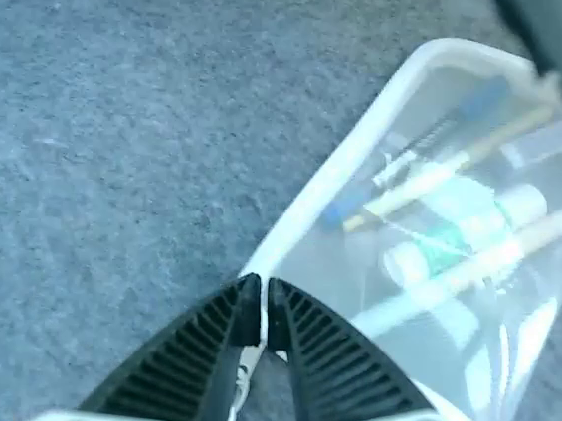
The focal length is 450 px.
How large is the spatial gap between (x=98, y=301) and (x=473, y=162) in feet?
0.67

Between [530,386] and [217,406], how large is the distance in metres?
0.16

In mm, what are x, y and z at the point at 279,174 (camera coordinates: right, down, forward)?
(-1, -20, 242)

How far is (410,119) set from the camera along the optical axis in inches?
9.98

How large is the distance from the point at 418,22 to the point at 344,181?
13.1 cm

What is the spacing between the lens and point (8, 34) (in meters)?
0.29

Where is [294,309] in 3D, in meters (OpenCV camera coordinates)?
(0.004, 0.025, 0.114)

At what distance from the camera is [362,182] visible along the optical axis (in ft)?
0.78

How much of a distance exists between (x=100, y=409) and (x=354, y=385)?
0.150 ft

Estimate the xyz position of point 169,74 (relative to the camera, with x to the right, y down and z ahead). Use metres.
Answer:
(-0.068, -0.083, 0.275)

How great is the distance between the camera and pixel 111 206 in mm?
236

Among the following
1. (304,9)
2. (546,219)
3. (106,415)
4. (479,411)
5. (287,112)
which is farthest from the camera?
(304,9)

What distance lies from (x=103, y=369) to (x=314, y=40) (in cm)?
22.0

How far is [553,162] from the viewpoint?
0.24 metres

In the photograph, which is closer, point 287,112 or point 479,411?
point 479,411

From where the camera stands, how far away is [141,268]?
0.22 meters

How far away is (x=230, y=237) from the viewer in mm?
227

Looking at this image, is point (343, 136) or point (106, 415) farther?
point (343, 136)

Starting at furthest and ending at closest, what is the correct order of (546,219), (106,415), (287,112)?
(287,112)
(546,219)
(106,415)

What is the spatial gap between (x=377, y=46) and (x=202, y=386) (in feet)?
0.81

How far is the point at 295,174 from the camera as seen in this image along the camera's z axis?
0.24m

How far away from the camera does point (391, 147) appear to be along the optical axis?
0.806 feet
